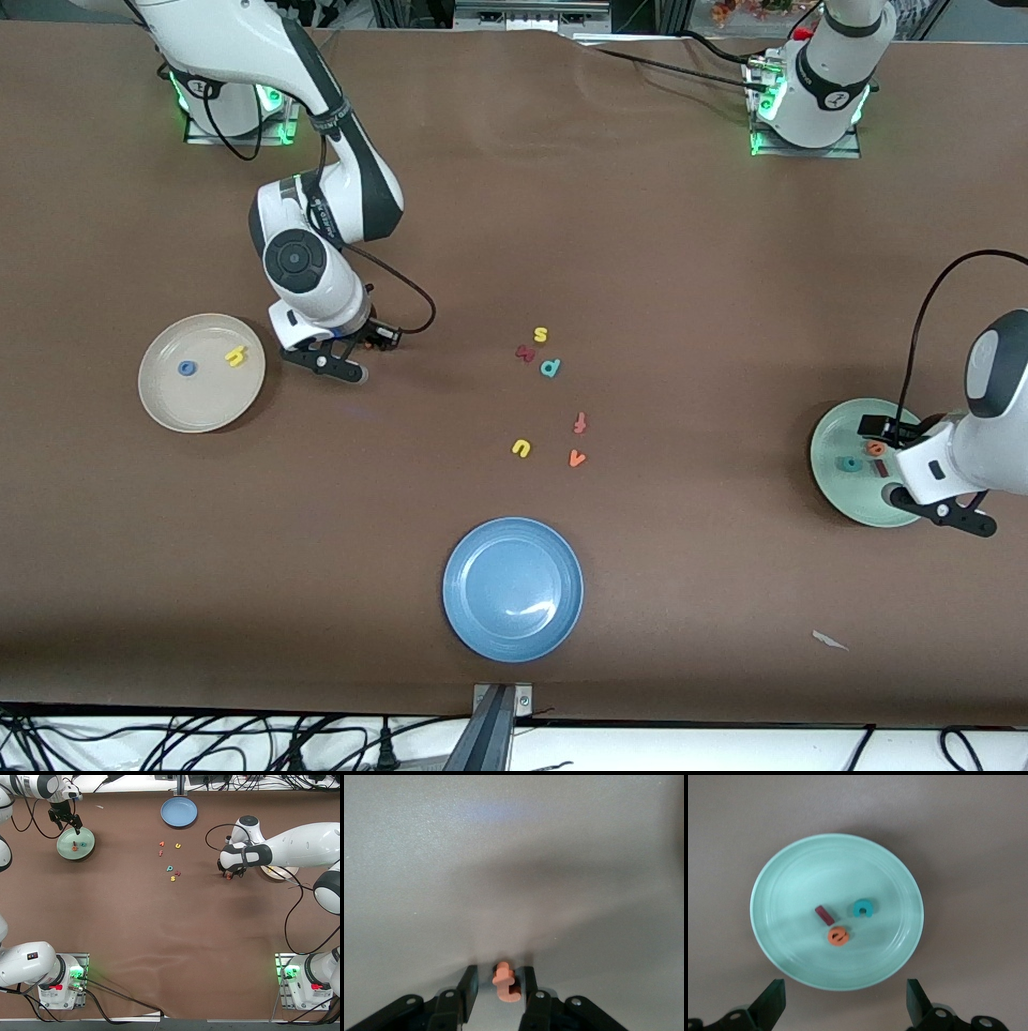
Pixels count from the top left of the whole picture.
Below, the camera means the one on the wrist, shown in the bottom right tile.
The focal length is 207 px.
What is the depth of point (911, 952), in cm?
25.0
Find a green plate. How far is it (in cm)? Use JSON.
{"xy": [783, 951], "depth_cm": 25.9}
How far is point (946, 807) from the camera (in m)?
0.21
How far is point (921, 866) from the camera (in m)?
0.24
